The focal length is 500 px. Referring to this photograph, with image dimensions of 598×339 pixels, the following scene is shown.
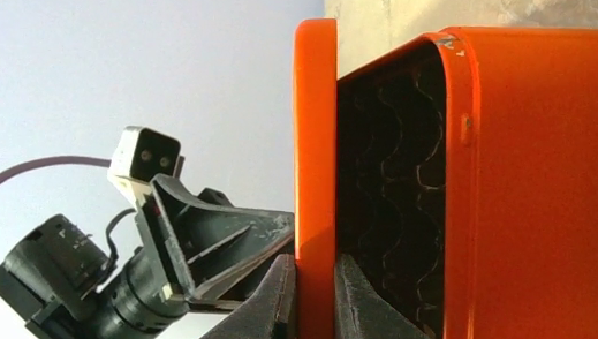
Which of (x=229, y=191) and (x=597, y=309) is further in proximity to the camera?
(x=229, y=191)

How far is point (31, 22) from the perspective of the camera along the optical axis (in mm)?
592

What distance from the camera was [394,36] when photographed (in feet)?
1.131

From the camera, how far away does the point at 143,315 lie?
363 millimetres

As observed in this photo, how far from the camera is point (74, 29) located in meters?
0.600

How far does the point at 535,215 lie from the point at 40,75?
0.599 metres

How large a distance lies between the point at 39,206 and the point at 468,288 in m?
0.591

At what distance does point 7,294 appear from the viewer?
0.375 meters

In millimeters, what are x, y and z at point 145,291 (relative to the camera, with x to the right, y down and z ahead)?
(-109, 87, 356)

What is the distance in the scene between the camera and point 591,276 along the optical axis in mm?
140

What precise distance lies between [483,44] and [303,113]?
56 millimetres

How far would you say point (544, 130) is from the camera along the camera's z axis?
13.7cm

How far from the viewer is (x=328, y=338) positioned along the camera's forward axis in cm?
12.7

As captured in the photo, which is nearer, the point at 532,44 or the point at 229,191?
the point at 532,44

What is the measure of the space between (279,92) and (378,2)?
279 millimetres

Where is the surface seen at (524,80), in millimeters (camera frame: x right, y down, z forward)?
(62, -24, 136)

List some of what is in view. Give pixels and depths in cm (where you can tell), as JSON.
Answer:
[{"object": "lid", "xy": [312, 100], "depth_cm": 12.4}, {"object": "dark scalloped insert", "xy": [393, 193]}]

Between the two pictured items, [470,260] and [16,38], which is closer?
[470,260]
